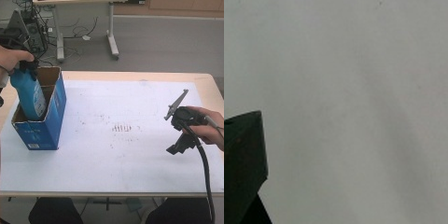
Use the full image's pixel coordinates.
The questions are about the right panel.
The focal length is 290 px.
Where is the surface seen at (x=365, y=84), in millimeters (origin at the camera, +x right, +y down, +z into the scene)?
(22, -21, 214)

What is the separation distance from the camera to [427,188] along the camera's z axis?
0.691 ft

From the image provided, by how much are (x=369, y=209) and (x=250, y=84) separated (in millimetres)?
130

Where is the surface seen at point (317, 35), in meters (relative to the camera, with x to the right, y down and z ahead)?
(-0.013, -0.057, 0.217)

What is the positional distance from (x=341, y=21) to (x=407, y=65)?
0.058 m

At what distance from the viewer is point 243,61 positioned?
0.226m

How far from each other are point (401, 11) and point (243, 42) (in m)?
0.120

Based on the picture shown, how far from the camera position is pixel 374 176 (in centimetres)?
21.6

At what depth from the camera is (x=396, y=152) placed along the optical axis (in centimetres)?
21.3

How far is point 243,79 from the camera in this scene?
0.743 ft

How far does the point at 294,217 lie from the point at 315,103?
8.8 cm

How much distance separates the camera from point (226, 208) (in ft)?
0.251

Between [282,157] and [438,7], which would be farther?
[282,157]

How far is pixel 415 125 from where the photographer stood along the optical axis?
0.210m

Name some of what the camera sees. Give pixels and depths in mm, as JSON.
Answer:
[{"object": "white sheet", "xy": [388, 46], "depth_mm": 210}]

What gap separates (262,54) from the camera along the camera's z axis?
224 millimetres

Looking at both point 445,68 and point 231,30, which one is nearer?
point 445,68
